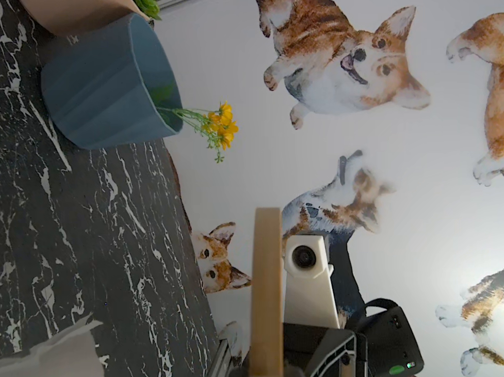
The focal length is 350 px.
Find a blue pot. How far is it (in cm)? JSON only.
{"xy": [101, 79], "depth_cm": 36.1}
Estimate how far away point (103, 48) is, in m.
0.361
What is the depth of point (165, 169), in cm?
69.9
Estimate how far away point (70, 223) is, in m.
0.376
